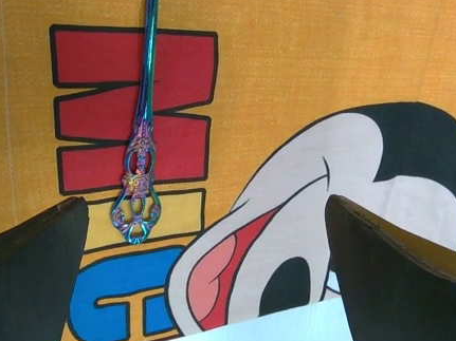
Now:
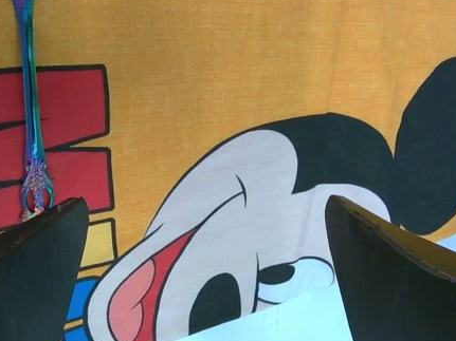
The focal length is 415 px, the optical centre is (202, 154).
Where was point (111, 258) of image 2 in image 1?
[198, 228]
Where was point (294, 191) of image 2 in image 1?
[375, 179]
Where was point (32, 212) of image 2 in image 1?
[133, 174]
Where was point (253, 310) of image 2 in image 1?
[321, 299]
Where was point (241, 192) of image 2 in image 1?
[325, 175]
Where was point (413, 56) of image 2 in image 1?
out of view
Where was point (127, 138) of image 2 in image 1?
[227, 109]
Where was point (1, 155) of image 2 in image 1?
[114, 114]
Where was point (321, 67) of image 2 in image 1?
[416, 53]
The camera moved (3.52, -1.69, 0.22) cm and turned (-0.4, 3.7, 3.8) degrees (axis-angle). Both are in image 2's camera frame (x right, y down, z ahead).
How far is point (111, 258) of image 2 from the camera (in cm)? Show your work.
Match in image 1: (198, 228)
Lens distortion: small
Corrected for the turn = (198, 228) rotated by (0.4, -3.7, -3.8) degrees = (176, 226)
Shift in x = 176 - 111 = 65 px
Pixels from centre = 176 - 202 = -26 px
Depth = (focal length · move right - pixels from centre · move ahead) / shift = (415 · 3.52 - (-26) · 0.22) / 65 = (1460.8 - (-5.72)) / 65 = 1466.52 / 65 = 22.6 cm
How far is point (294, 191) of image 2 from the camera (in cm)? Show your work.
Match in image 1: (375, 179)
Lens distortion: small
Corrected for the turn = (375, 179) rotated by (0.4, -3.7, -3.8) degrees = (345, 165)
Shift in x = 345 - 294 = 51 px
Pixels from centre = 345 - 202 = 143 px
Depth = (focal length · move right - pixels from centre · move ahead) / shift = (415 · 3.52 - 143 · 0.22) / 51 = (1460.8 - 31.46) / 51 = 1429.34 / 51 = 28.0 cm
